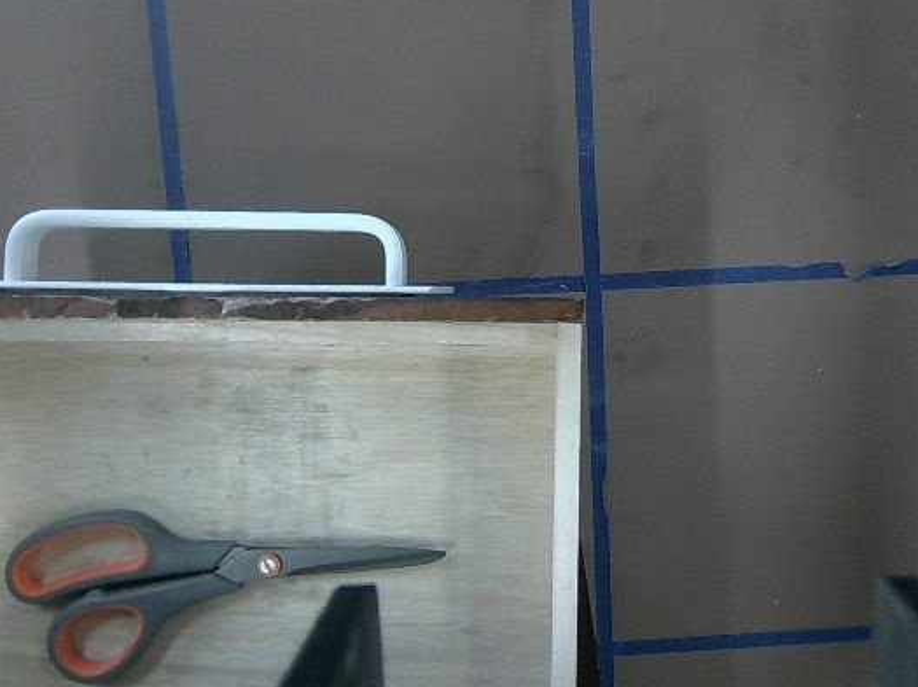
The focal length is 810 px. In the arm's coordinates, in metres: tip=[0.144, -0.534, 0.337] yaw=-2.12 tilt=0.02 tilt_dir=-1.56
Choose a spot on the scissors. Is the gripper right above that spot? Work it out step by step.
Scissors: at (144, 574)
Where the gripper would land: (584, 403)
Error right in the image ≈ -0.202 m
Error up in the image ≈ -0.082 m
Image right, in the arm's axes = (cos(yaw), sin(yaw)) = (cos(-2.12), sin(-2.12)) = (-0.522, -0.853)
Image up, in the arm's axes = (-sin(yaw), cos(yaw)) = (0.853, -0.522)
Move = error right × image right + error up × image up = -0.202 × (-0.522, -0.853) + (-0.082) × (0.853, -0.522) = (0.035, 0.215) m
Target = tip + move = (0.144, -0.534) + (0.035, 0.215) = (0.179, -0.319) m
Length of the move = √(0.035² + 0.215²) = 0.218 m
Lined up (within 0.02 m)? 0.218 ≥ 0.02, so no
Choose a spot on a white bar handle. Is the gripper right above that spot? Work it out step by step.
White bar handle: at (27, 233)
Where the gripper would land: (584, 403)
Error right in the image ≈ -0.233 m
Error up in the image ≈ 0.073 m
Image right, in the arm's axes = (cos(yaw), sin(yaw)) = (cos(-2.12), sin(-2.12)) = (-0.522, -0.853)
Image up, in the arm's axes = (-sin(yaw), cos(yaw)) = (0.853, -0.522)
Move = error right × image right + error up × image up = -0.233 × (-0.522, -0.853) + 0.073 × (0.853, -0.522) = (0.184, 0.161) m
Target = tip + move = (0.144, -0.534) + (0.184, 0.161) = (0.328, -0.373) m
Length of the move = √(0.184² + 0.161²) = 0.244 m
Lined up (within 0.02 m)? 0.244 ≥ 0.02, so no
